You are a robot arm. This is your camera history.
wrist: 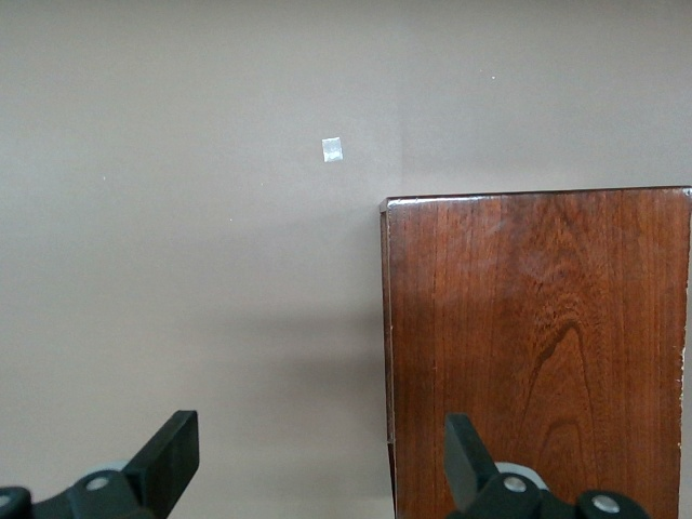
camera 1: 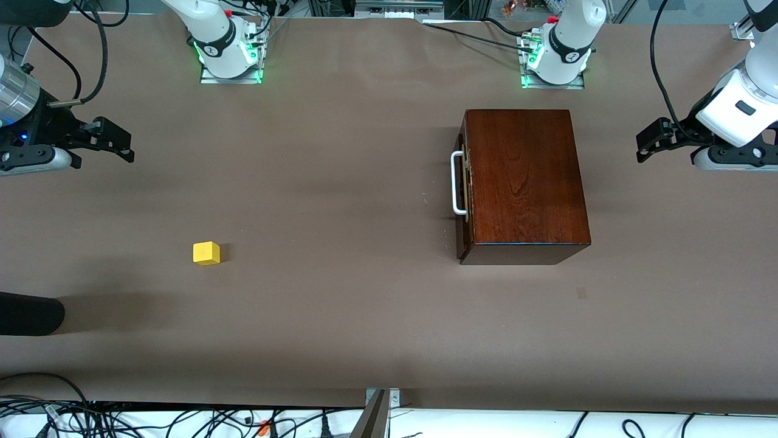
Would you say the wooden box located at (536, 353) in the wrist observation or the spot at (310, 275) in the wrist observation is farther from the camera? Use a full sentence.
Ranking the wooden box located at (536, 353) in the wrist observation and the spot at (310, 275) in the wrist observation by depth, the farther comes out as the spot at (310, 275) in the wrist observation.
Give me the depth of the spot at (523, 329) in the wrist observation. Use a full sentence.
Measured from the camera, the spot at (523, 329) in the wrist observation is 36.4 cm away.
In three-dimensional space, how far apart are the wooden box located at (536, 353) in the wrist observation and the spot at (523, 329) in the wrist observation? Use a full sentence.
In the real scene, the wooden box located at (536, 353) in the wrist observation and the spot at (523, 329) in the wrist observation are separated by 2.5 cm, point to point.
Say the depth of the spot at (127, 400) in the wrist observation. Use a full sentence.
The spot at (127, 400) in the wrist observation appears at a camera distance of 59.9 cm.
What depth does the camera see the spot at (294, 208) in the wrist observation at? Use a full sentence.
The scene depth at the spot at (294, 208) in the wrist observation is 56.1 cm.
